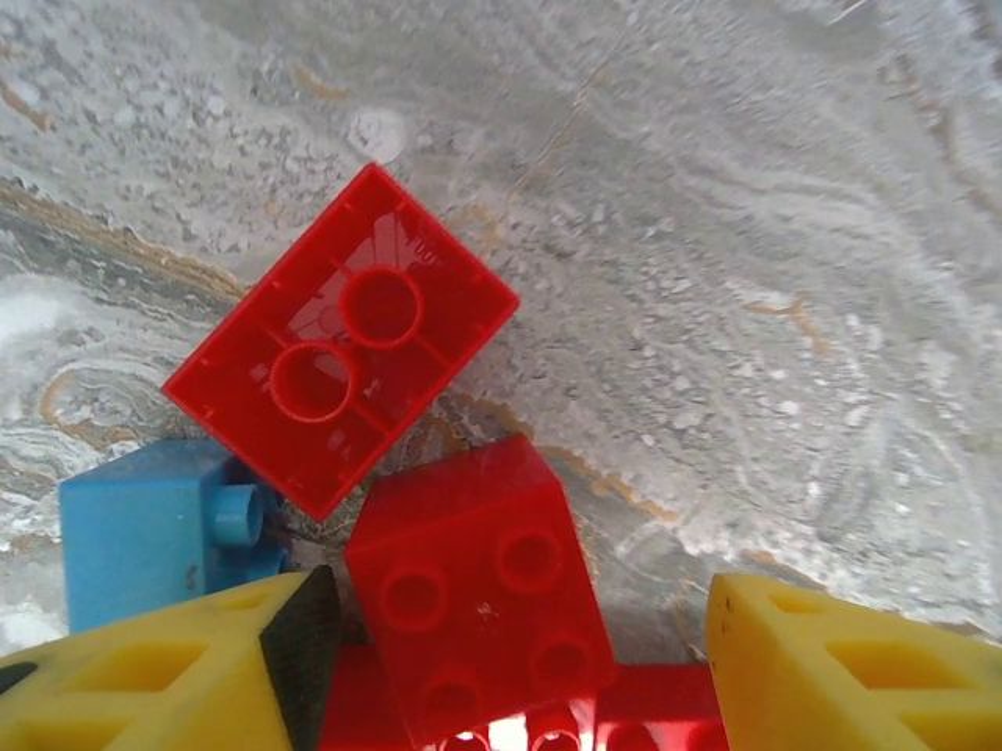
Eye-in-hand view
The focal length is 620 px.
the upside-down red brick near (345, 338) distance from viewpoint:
0.094 metres
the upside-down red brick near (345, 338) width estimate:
0.030 metres
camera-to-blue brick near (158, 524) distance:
0.086 metres
